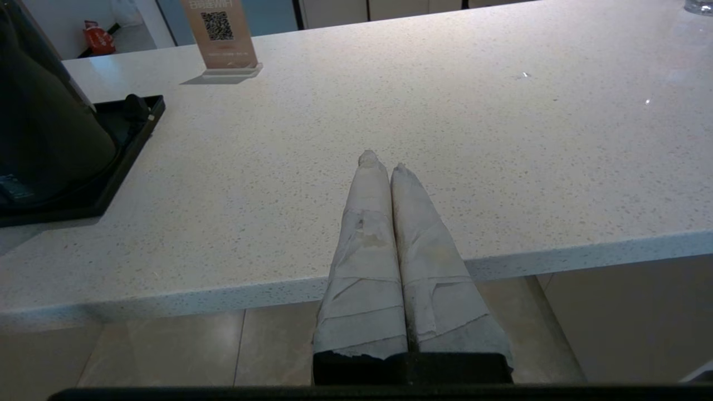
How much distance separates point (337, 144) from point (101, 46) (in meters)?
3.650

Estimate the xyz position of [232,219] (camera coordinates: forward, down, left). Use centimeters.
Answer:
(37.1, 2.0, 12.9)

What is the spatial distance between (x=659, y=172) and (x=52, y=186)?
2.075 ft

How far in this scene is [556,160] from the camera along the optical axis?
15.33 inches

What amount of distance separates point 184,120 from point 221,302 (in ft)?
1.028

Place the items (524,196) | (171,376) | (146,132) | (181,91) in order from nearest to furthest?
1. (524,196)
2. (146,132)
3. (181,91)
4. (171,376)

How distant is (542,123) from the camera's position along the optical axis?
1.429 ft

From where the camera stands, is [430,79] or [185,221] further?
[430,79]

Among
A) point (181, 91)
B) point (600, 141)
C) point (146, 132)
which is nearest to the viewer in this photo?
point (600, 141)

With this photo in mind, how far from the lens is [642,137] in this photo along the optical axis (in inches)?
15.79

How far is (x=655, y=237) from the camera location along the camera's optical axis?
31.2 centimetres

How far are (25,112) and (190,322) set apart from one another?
3.451 ft

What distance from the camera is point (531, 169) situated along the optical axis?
0.382 meters

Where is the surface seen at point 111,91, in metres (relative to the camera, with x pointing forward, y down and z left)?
(0.613, -0.187, 0.422)

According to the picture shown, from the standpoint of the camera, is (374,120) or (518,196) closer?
(518,196)

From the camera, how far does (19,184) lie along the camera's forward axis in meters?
0.367

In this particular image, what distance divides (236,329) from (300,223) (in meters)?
0.994

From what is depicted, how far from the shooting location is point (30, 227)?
15.32 inches

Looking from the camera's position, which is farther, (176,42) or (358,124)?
(176,42)

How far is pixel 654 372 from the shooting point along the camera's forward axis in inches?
29.45

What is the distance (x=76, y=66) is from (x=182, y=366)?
891mm

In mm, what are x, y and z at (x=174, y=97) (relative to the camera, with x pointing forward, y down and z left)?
(575, -165, 295)

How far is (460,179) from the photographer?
1.253 feet
